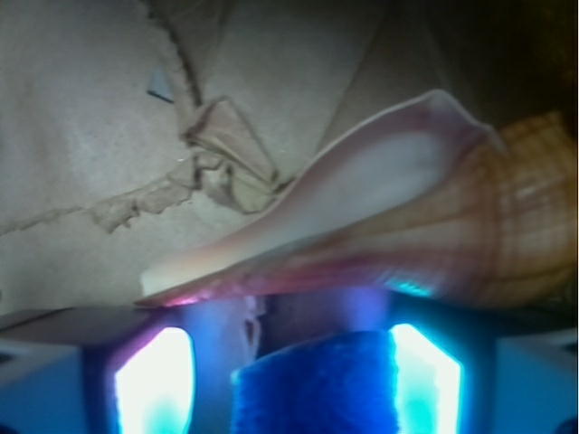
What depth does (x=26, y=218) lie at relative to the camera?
65 millimetres

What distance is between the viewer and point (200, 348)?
0.208 feet

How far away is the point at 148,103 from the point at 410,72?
5.9 cm

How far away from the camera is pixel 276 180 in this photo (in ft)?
0.208

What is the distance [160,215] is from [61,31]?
0.051 meters

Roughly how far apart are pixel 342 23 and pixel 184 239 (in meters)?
0.058

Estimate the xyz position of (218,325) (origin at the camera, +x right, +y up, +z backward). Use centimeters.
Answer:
(-1.2, -2.2, -6.3)

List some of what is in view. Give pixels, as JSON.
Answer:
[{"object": "seashell", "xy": [381, 226]}]

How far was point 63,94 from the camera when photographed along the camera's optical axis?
65 mm

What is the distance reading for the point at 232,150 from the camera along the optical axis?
6.3 cm

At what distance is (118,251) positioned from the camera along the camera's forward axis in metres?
0.066

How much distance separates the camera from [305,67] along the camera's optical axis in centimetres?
6.3

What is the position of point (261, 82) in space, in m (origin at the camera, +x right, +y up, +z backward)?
(-0.003, 0.029, -0.063)

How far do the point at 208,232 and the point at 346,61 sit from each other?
0.157ft

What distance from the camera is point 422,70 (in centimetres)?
6.5
